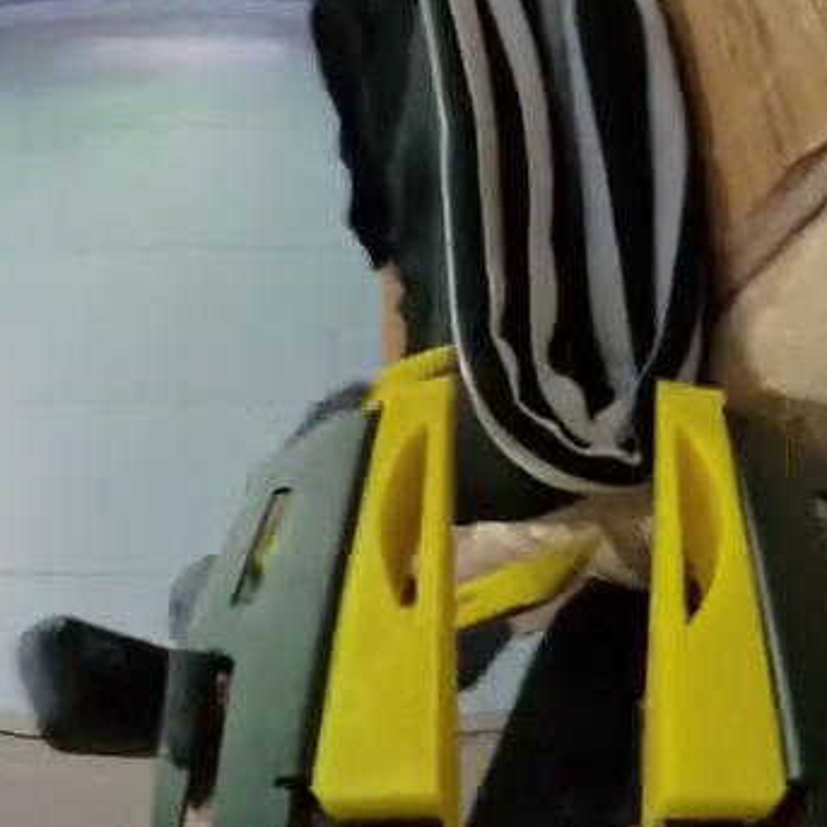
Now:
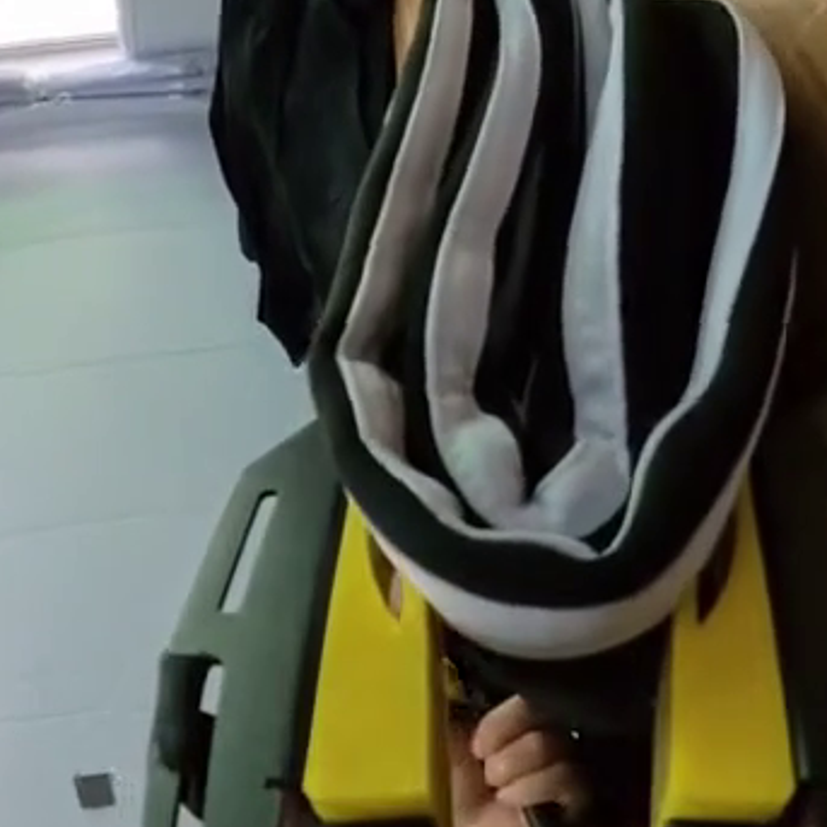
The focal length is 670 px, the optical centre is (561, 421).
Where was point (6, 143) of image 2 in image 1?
[128, 29]
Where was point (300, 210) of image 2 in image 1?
[381, 117]
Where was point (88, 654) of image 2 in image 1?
[138, 524]
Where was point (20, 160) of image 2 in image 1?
[141, 48]
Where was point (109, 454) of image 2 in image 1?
[190, 337]
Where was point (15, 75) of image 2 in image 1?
out of view
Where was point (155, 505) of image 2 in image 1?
[226, 391]
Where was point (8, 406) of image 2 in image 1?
[99, 280]
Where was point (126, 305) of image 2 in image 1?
[227, 197]
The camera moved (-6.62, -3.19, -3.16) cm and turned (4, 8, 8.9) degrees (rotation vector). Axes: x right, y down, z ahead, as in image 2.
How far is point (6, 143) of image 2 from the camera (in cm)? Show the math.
Match in image 1: (128, 29)
Lens distortion: too large to triangulate
Depth by eye: about 198.5 cm
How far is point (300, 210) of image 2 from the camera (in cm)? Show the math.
Match in image 1: (381, 117)
Lens distortion: too large to triangulate
Depth by eye: about 92.5 cm
